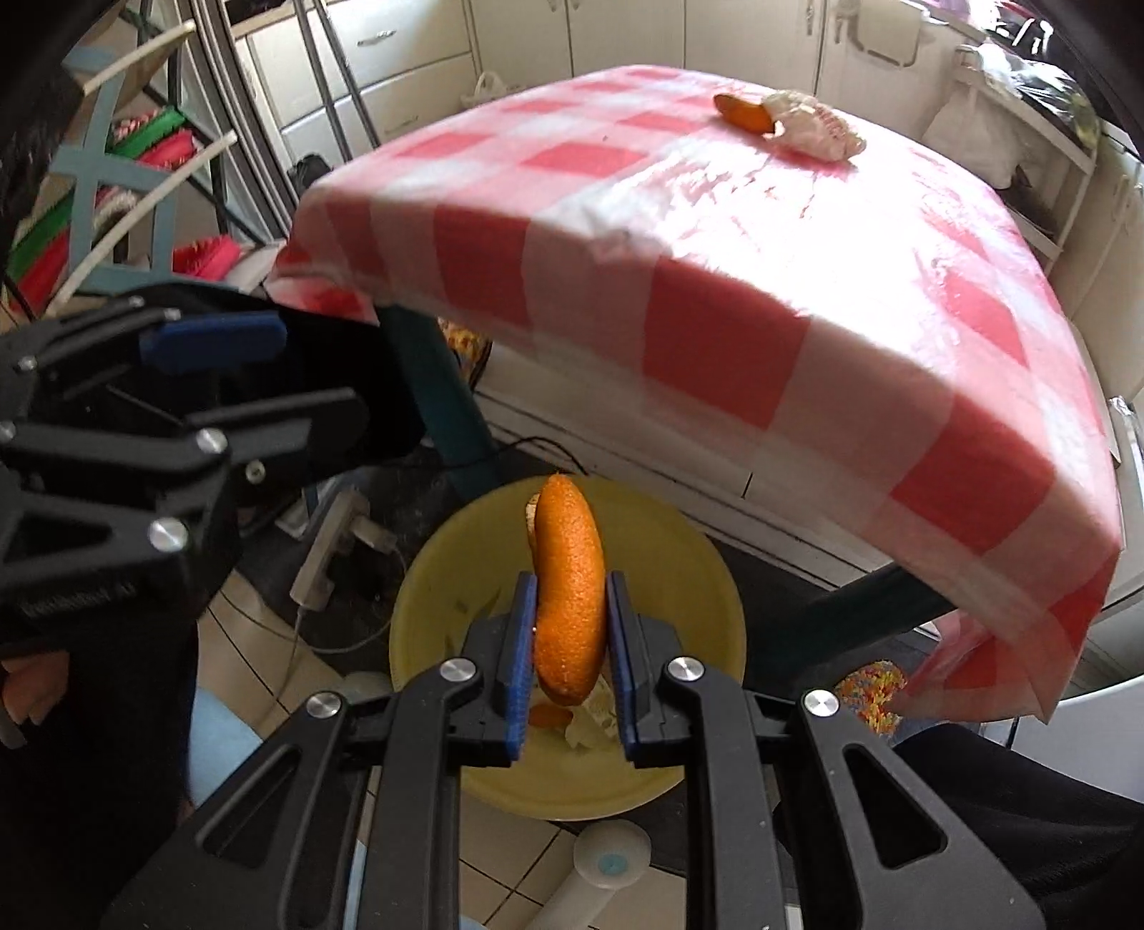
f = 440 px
how far away is the yellow bin at [707, 608] from the curved orange peel at [570, 594]
Give it in cm.

~18.5 centimetres

Tell me how wide the curved orange peel is. Give it in cm.

~1.7 centimetres

Does the power strip or the curved orange peel sit farther from the camera?

the power strip

